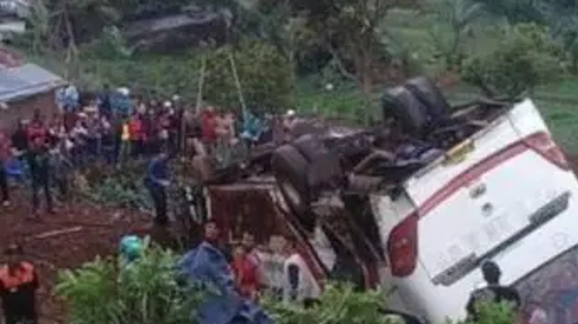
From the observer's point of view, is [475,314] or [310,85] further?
[310,85]

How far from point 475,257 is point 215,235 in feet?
7.84

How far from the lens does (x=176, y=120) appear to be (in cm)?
2410

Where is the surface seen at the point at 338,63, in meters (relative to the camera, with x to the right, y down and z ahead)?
(1.34, -2.67, 43.68)

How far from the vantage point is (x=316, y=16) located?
42.8 metres

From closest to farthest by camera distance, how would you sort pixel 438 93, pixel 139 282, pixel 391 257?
1. pixel 139 282
2. pixel 391 257
3. pixel 438 93

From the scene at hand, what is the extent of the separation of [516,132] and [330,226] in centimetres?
163

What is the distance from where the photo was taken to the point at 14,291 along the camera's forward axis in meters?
11.7

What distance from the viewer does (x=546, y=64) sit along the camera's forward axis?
3994 centimetres

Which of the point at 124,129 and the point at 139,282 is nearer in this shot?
the point at 139,282

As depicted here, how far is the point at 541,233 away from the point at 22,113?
15479 mm

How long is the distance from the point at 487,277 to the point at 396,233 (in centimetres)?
115

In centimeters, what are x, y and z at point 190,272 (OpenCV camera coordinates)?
(-56, 63, 918)

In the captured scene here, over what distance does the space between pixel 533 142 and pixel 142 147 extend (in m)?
11.6

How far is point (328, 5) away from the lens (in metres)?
41.6

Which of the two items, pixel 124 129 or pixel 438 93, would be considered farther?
pixel 124 129

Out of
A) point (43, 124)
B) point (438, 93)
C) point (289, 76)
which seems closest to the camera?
point (438, 93)

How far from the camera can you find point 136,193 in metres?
22.1

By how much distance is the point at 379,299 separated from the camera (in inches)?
364

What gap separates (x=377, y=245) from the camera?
1234cm

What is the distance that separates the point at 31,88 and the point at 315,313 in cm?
1836

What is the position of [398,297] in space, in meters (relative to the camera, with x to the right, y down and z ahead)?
(0.84, 1.04, 12.38)

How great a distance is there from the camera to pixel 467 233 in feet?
40.3
